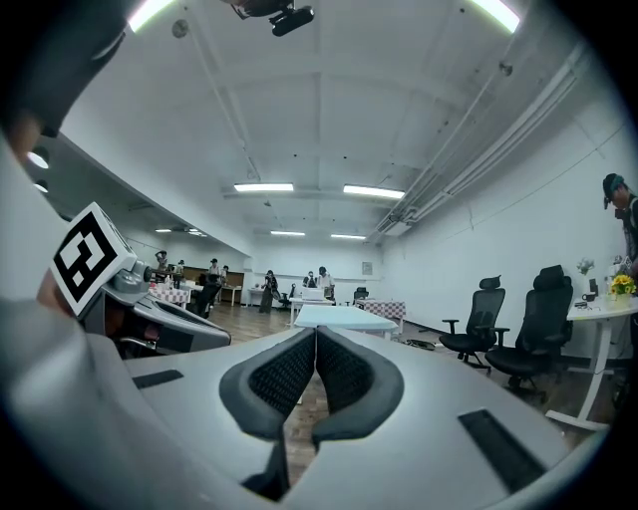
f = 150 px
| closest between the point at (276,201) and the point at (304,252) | the point at (276,201) |
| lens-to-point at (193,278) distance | 525 cm |
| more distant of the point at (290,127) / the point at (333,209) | the point at (333,209) |
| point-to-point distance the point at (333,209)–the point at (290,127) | 268 cm |
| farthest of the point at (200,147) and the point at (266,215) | the point at (266,215) |
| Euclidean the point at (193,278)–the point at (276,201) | 484 cm |
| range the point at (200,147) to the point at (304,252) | 471 cm |
